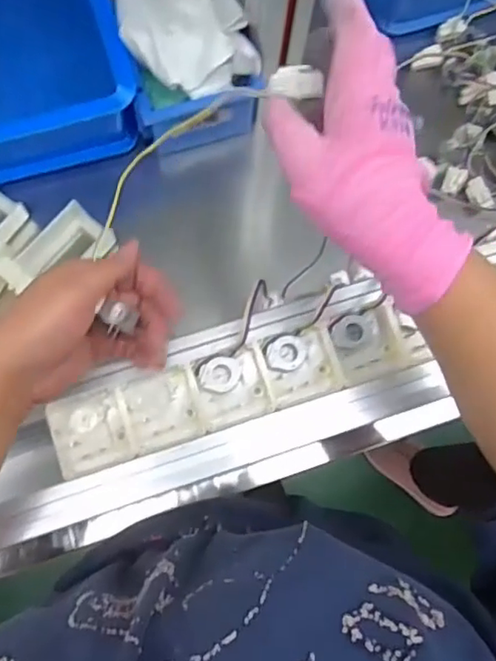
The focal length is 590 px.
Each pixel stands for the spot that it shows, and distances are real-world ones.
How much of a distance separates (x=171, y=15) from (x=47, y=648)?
509 mm

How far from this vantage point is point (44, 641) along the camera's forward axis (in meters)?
0.253

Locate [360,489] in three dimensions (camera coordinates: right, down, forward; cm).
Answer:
(23.2, 33.0, 123.5)

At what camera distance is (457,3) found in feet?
2.085

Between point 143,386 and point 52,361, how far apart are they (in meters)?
0.094

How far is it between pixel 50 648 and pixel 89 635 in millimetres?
16

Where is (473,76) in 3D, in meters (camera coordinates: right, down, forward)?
(0.241, -0.272, 0.626)

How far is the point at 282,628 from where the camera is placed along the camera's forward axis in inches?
9.73

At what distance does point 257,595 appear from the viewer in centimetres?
26.2

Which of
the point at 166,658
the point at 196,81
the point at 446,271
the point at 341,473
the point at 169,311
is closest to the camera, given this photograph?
the point at 166,658

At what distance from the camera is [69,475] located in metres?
0.397

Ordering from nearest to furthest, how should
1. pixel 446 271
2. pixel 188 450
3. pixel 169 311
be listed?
pixel 446 271 < pixel 169 311 < pixel 188 450

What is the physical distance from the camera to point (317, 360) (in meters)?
0.428

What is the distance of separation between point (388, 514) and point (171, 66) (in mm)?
979

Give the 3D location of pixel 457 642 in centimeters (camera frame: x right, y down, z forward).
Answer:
(8.5, 12.7, 24.5)

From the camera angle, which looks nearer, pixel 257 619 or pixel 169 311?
pixel 257 619

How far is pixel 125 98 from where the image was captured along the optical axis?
51.9 cm

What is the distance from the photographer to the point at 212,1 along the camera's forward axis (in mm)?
537

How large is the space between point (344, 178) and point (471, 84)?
42.5 centimetres

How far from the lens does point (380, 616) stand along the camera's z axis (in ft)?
0.799

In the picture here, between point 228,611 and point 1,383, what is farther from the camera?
point 1,383

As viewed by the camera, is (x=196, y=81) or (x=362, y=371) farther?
(x=196, y=81)

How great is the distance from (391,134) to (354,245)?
0.058 meters
